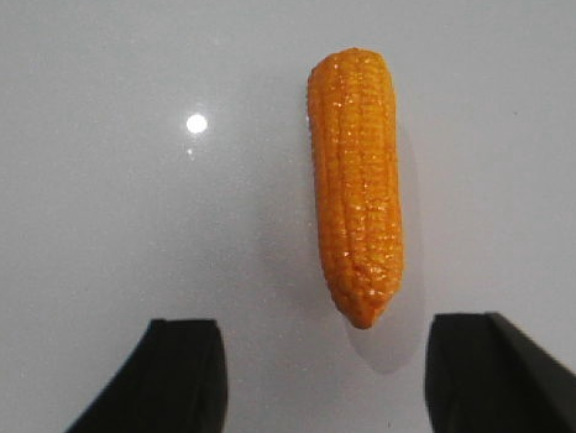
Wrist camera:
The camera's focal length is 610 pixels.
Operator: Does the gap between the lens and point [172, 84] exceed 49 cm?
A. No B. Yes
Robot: A
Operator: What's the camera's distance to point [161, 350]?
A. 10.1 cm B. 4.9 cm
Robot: A
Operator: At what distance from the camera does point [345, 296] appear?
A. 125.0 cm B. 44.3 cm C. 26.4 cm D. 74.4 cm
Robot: C
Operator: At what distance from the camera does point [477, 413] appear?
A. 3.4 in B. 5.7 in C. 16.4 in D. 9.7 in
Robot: A
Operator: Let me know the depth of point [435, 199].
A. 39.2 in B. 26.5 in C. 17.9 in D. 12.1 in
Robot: D
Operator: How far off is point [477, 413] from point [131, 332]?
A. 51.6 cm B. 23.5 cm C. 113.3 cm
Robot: B
